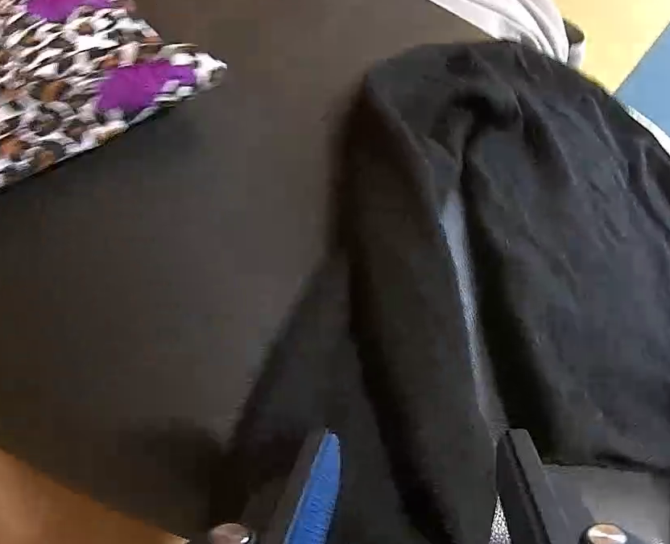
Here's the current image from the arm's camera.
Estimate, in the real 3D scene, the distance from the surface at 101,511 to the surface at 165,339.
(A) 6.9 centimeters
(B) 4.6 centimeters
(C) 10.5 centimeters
A
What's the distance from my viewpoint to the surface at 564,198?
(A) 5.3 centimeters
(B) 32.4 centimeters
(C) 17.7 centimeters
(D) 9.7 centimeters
B
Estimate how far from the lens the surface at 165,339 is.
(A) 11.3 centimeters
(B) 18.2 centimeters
B
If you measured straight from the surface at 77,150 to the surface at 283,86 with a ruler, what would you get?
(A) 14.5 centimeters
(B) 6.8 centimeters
A
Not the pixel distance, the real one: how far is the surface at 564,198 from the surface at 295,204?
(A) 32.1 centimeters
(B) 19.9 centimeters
B
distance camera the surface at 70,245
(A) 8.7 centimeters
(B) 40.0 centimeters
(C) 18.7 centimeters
C
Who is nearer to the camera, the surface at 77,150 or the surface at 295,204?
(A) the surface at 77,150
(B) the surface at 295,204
A
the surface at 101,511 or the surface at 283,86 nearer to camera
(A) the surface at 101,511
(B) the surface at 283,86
A
